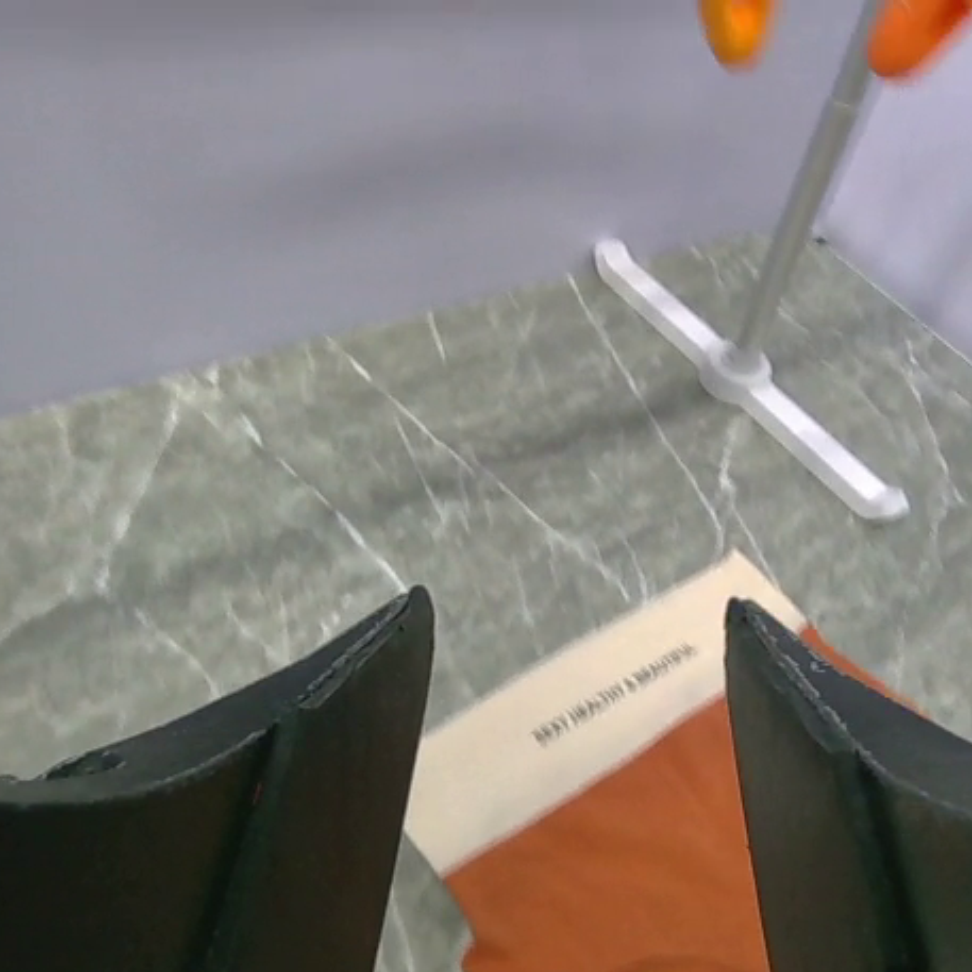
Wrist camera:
1. How far forward of the tool tip is the orange clothespin at column 913, row 30, along the tool axis, in inches? Answer in a sentence.
The fingertips would draw even with the orange clothespin at column 913, row 30 after a forward move of 5.3 inches.
2. The gripper tips — how far from the orange fabric at column 615, row 913, in inches? Reply in plain English.
Distance from the fingertips to the orange fabric at column 615, row 913: 13.1 inches.
3. L/R offset to the orange clothespin at column 913, row 30 from the tips, in inches? Answer in a sentence.
Lining my fingers up with the orange clothespin at column 913, row 30 takes a sideways move of 3.0 inches right.
